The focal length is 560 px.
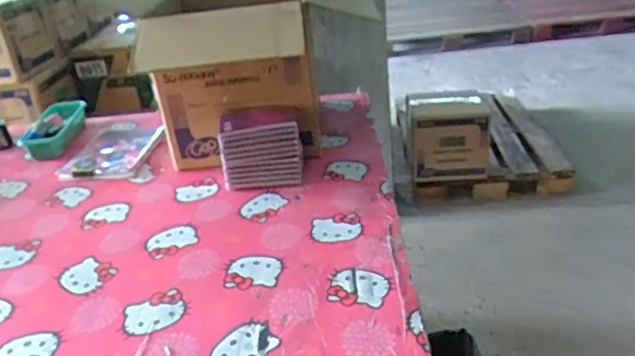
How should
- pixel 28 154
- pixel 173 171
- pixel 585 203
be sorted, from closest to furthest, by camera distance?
pixel 173 171, pixel 28 154, pixel 585 203

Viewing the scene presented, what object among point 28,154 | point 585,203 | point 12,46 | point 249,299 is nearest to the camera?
point 249,299

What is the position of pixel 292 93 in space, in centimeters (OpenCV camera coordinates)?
(-4.6, -15.5, 102.9)

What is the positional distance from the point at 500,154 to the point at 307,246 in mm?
1879

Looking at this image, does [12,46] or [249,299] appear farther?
[12,46]

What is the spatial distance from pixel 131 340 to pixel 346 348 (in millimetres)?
266

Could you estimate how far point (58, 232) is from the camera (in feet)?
3.07

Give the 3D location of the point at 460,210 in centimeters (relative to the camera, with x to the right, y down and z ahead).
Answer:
(60.7, 13.9, 239.8)

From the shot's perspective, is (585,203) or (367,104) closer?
(367,104)

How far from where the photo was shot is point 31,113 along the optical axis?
7.313 ft

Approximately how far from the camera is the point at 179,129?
41.05 inches

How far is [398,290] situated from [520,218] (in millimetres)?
1782

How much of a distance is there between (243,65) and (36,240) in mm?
443

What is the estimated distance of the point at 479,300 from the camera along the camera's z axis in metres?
1.90

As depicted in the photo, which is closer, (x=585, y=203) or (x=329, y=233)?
(x=329, y=233)

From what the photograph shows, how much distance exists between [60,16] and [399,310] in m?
2.25

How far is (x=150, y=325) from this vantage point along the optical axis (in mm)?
716

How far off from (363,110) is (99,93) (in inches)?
67.87

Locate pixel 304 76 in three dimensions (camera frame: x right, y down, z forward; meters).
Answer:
(-0.023, -0.179, 0.996)

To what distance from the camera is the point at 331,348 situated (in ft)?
2.16

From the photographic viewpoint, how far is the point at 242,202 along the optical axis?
3.164 feet

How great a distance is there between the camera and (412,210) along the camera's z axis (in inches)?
97.32

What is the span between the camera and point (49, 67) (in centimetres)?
236.7
